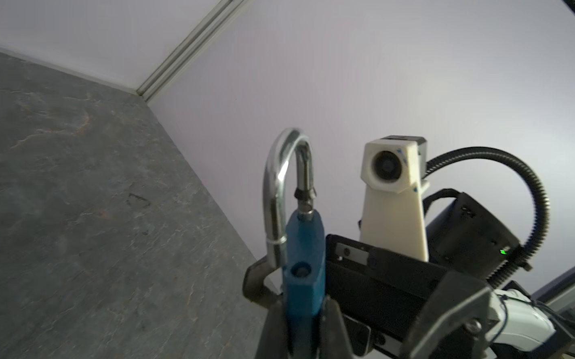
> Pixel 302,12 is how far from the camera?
The range from the camera to pixel 302,12 is 0.694 m.
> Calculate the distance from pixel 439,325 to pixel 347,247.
Taking depth into account, pixel 439,325 and pixel 347,247 are 0.092 m apart.
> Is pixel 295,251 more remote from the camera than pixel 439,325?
Nope.
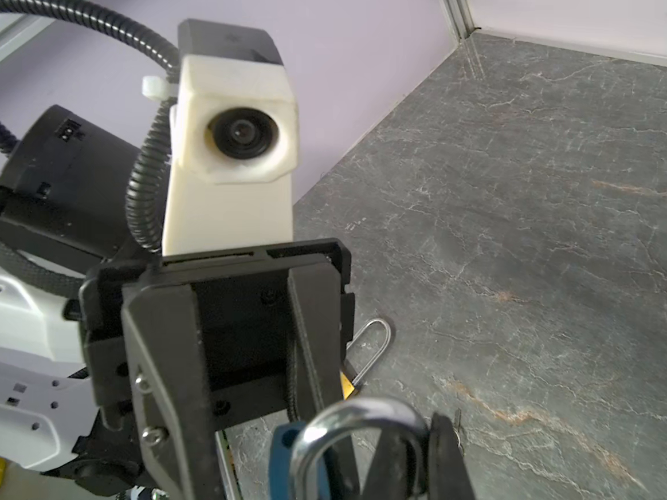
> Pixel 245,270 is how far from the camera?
The range from the camera to pixel 245,270 is 0.162 m.
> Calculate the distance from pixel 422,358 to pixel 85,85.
Taking depth into account, pixel 422,358 and pixel 85,85 are 0.553 m apart.
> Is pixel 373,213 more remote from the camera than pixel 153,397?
Yep.
